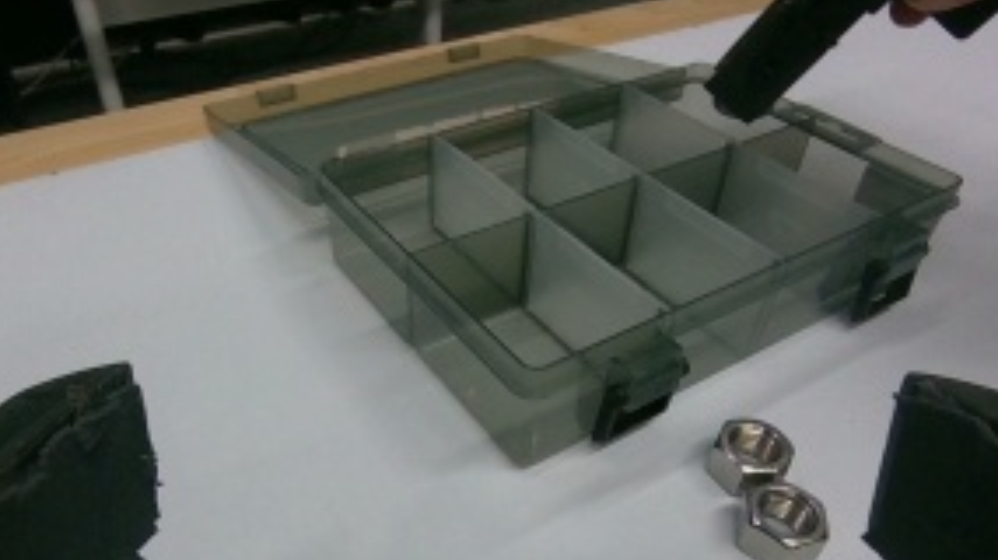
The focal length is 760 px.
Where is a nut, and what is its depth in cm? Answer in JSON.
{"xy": [786, 523], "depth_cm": 20.0}
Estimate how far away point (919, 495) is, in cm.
8.1
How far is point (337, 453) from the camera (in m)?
0.23
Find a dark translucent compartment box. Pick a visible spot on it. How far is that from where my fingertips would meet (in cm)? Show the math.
Where the fingertips would meet: pixel (502, 422), depth ≈ 11.4 cm
Dark translucent compartment box: pixel (712, 232), depth ≈ 25.2 cm
Forward = object depth - fingertip depth = 25.2 - 11.4 = 13.8 cm
Right of the fingertips ≈ 8.2 cm
Down from the fingertips ≈ -5.4 cm
Total distance = √(forward² + right² + down²) = √(13.8² + 8.2² + (-5.4)²) = 16.9 cm
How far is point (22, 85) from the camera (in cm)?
176.9
